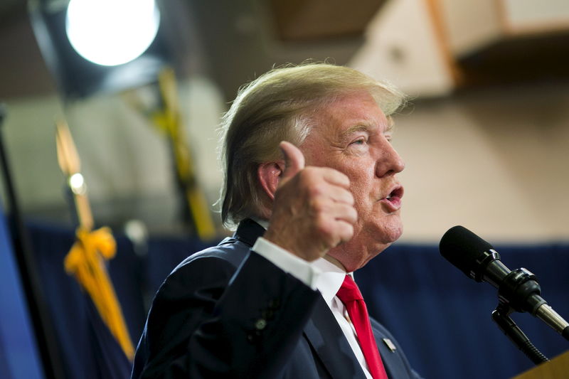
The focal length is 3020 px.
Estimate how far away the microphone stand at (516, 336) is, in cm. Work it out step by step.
Edge pixels: (496, 306), (539, 364)
Actual span ≈ 11.0 cm
Apparent span = √((539 - 496)² + (364 - 306)²) = 72 px
Depth = focal length · actual span / apparent span = 3020 · 11.0 / 72 = 461.4 cm
